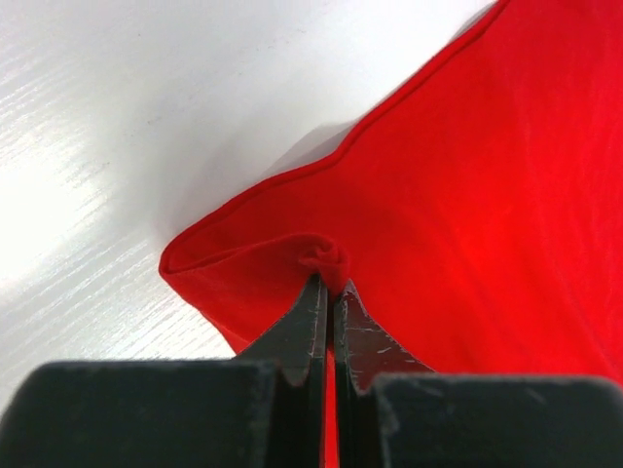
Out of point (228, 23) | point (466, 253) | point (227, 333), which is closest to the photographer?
point (228, 23)

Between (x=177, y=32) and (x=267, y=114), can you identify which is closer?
(x=177, y=32)

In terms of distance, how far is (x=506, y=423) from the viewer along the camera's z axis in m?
0.030

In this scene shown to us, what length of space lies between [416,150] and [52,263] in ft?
0.590

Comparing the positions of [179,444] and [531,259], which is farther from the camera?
[531,259]

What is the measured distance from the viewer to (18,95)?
0.156 m

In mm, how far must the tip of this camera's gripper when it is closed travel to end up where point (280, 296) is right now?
35

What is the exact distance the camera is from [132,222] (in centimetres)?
18.1

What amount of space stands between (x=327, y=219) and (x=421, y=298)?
8.3cm

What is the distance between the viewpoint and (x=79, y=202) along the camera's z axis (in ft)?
0.563

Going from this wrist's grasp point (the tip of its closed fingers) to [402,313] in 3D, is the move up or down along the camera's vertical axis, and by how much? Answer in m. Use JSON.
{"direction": "down", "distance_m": 0.028}

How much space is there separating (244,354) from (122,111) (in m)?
0.130

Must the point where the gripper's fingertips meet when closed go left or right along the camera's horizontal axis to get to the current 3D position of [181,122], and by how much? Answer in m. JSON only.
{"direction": "left", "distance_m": 0.061}

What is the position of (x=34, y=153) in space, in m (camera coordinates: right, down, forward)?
(-0.105, -0.030, 0.162)

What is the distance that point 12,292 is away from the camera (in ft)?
0.558

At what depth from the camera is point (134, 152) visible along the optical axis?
0.574ft

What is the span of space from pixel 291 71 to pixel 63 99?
9.3 centimetres

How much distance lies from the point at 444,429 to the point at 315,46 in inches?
7.56

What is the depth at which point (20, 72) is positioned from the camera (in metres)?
0.155

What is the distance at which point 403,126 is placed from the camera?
0.723 ft

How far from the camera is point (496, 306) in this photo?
0.920ft

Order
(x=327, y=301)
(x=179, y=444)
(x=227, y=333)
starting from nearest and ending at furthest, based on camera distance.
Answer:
1. (x=179, y=444)
2. (x=327, y=301)
3. (x=227, y=333)

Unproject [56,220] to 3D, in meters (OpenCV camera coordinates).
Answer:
(-0.101, -0.005, 0.170)

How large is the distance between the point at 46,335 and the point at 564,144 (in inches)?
12.29

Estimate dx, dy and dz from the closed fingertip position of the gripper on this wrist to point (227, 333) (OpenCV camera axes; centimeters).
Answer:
(-4.7, 2.9, 5.4)

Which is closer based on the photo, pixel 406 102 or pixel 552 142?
pixel 406 102

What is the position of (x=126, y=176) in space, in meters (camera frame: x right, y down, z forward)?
(-0.076, -0.024, 0.176)
